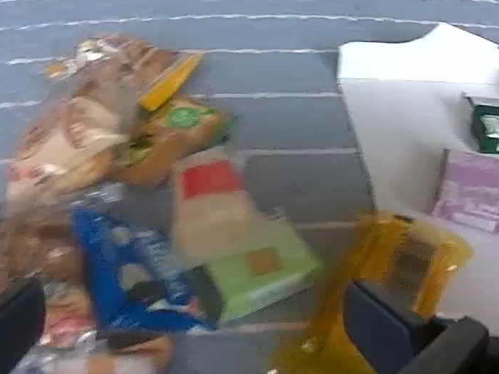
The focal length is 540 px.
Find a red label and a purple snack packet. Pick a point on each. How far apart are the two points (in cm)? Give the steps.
Red label: at (208, 177), depth ≈ 27.6 cm
Purple snack packet: at (476, 190), depth ≈ 28.4 cm
Gap across the image ≈ 15.7 cm
Depth gap = 28.4 − 27.6 = 0.8 cm
Distance = √(gap across the image² + depth gap²) = √(15.7² + 0.8²) = 15.7 cm
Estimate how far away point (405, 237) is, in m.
0.244
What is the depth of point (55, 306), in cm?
23.1
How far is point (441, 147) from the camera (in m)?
0.346
